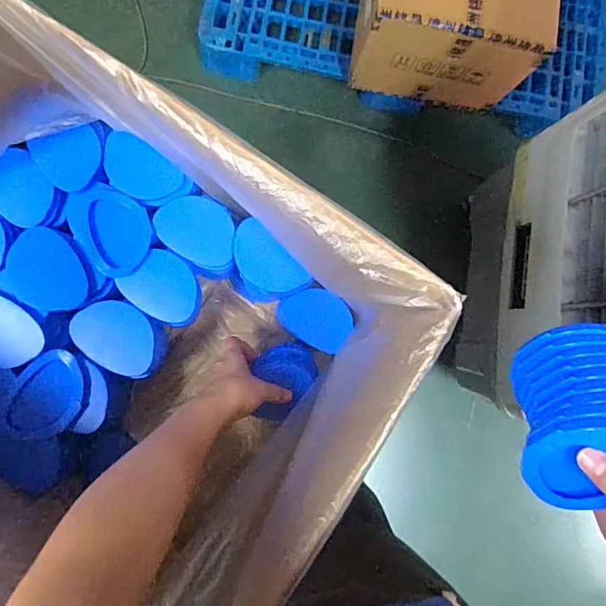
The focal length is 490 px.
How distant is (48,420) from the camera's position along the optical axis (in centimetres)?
49.0

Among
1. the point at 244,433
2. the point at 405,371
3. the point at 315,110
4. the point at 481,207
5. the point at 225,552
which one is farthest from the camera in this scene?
the point at 315,110

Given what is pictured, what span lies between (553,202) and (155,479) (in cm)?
80.3

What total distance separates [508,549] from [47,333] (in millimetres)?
1170

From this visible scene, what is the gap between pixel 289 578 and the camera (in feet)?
1.136

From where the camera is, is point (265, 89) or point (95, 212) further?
point (265, 89)

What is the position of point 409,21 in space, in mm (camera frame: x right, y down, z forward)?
(210, -556, 907)

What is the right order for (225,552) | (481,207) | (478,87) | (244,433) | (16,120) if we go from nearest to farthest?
1. (225,552)
2. (16,120)
3. (244,433)
4. (478,87)
5. (481,207)

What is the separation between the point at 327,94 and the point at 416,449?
1.016 meters

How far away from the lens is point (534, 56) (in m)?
0.953

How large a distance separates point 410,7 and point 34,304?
0.860 meters

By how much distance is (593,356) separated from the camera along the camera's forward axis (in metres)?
0.318

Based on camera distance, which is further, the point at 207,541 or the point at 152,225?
the point at 152,225

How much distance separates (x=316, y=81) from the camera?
1.327 metres

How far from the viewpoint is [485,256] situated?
121.4cm

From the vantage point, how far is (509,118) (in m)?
1.233

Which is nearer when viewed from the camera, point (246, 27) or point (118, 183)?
point (118, 183)

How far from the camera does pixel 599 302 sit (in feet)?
2.380

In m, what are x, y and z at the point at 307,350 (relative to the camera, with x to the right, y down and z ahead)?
(0.005, 0.056, 0.612)

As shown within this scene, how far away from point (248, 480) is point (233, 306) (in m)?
0.238

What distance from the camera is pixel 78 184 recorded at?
0.518 m

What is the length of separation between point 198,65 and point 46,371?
1060 millimetres

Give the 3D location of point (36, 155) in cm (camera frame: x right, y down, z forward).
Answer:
(-29.0, -16.1, 50.5)
